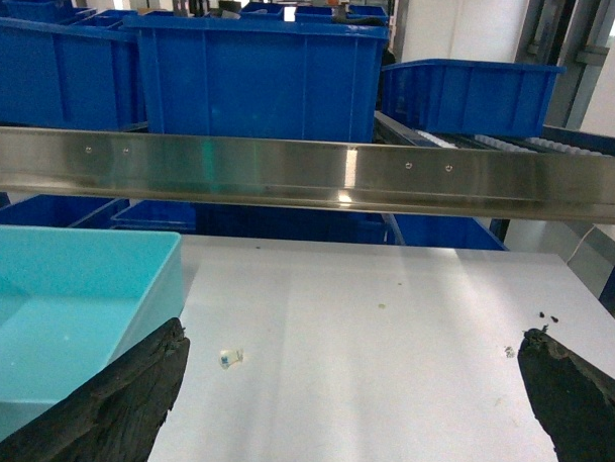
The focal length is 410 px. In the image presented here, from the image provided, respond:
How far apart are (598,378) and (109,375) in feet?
0.315

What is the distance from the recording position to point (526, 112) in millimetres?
1006

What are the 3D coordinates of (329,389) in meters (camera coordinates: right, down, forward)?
(0.023, 0.165, 0.414)

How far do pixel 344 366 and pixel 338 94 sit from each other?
36.2 cm

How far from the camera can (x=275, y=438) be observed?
365 mm

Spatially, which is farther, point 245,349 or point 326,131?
point 326,131

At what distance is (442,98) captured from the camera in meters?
1.012

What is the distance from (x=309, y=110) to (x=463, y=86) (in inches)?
23.53

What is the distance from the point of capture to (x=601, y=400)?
0.239ft

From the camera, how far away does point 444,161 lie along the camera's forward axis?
1.846ft

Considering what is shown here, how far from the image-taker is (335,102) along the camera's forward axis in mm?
572

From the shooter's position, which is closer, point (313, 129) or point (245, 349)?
point (245, 349)

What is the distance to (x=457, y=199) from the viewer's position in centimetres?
58.7

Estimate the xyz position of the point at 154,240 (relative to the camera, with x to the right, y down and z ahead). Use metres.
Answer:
(-0.180, 0.011, 0.477)

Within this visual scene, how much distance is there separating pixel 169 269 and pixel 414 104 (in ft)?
2.872

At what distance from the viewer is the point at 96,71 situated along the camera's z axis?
0.696 m

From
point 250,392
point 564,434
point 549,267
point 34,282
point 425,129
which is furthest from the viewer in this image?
point 425,129

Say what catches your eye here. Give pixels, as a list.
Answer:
- bin (77,293)
